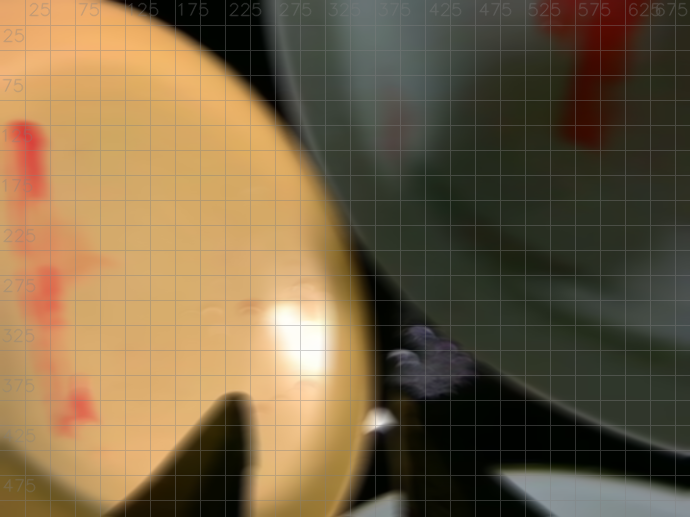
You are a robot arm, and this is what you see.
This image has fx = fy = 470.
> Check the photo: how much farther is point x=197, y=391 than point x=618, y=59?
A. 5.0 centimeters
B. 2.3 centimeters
A.
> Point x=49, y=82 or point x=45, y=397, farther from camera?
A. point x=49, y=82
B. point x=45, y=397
B.
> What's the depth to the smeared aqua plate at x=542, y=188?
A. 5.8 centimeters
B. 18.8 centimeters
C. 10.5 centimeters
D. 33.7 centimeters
C.
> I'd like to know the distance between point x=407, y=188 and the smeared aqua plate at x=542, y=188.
2.9 centimeters
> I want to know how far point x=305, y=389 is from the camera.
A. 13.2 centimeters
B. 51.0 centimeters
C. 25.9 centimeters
A.
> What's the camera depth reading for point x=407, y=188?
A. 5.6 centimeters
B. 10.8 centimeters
B.
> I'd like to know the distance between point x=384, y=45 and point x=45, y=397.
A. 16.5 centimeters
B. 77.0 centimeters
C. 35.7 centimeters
A.
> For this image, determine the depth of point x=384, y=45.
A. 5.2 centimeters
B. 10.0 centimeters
B.
